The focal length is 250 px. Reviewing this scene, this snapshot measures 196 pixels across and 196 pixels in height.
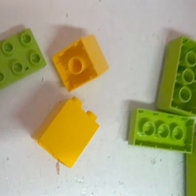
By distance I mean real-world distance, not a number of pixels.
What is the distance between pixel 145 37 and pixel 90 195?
5.86 inches

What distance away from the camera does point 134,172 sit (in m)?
0.240

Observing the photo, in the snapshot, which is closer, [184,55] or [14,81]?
[14,81]

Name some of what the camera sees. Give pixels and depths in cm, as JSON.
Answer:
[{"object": "flat green lego", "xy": [0, 64], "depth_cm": 18.7}]

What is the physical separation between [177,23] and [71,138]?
165 millimetres

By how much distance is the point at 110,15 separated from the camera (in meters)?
0.242

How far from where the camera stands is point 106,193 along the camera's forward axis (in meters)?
0.227

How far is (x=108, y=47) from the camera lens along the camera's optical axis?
0.238m

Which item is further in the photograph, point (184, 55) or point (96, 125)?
point (184, 55)

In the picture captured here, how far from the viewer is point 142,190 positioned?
0.795 feet

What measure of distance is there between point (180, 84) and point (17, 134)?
156 millimetres

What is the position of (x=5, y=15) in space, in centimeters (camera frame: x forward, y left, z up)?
(20.0, 7.8, 6.3)

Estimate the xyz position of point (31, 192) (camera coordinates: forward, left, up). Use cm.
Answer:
(19.9, 5.6, -7.3)

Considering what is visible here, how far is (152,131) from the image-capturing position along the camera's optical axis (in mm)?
238

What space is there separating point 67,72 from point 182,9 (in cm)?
14.3

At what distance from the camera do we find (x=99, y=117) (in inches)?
9.02

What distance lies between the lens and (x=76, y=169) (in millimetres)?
216
